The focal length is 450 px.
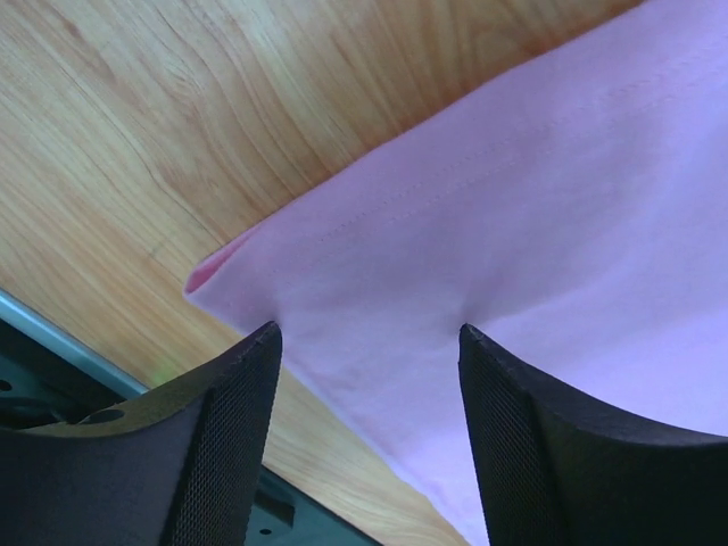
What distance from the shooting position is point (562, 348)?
0.166 m

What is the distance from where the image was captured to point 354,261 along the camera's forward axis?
138 mm

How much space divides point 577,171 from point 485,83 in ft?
0.118

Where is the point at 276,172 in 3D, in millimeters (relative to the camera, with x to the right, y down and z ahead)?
(-26, -29, 122)

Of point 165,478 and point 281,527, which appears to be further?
point 281,527

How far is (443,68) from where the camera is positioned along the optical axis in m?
0.107

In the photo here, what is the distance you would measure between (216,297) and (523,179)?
101 millimetres

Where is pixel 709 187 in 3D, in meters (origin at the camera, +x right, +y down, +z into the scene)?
(0.097, -0.026, 0.126)

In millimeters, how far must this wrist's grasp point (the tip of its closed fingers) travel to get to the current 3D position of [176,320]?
67

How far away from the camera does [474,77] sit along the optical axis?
4.25 inches

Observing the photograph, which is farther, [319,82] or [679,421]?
[679,421]

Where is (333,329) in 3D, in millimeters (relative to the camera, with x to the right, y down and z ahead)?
(-13, 19, 156)

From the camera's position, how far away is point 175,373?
0.557 ft

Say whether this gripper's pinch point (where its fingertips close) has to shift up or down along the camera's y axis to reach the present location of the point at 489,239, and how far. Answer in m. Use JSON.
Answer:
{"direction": "up", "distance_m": 0.032}

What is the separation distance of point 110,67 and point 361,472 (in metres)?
0.191

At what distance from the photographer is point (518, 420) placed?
9.0cm

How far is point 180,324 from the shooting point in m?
0.155

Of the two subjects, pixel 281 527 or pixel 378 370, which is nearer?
pixel 378 370

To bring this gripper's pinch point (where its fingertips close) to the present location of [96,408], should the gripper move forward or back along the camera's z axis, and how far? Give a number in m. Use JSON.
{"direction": "forward", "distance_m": 0.021}

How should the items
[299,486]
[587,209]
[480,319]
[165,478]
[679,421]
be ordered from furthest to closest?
[299,486] > [679,421] > [480,319] > [587,209] > [165,478]

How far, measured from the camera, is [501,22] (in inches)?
3.97

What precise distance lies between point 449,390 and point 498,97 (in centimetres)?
11.4

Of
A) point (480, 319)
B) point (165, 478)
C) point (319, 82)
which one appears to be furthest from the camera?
point (480, 319)

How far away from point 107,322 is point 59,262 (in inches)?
1.04

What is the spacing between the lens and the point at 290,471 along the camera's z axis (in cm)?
21.4

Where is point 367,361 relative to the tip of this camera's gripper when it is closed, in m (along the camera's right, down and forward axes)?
(0.000, 0.012, 0.019)

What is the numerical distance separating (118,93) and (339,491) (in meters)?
0.200
